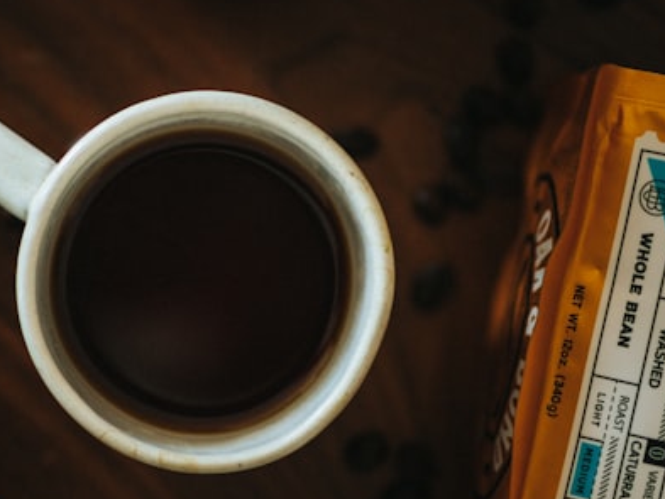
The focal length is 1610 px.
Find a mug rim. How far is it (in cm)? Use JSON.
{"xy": [313, 386], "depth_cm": 34.7}
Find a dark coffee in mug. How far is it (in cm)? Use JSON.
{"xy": [200, 281], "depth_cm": 37.2}
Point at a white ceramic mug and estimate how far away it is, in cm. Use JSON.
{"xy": [181, 246], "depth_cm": 37.1}
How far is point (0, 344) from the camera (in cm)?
39.5
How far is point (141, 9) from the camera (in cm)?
39.1
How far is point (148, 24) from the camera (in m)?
0.392
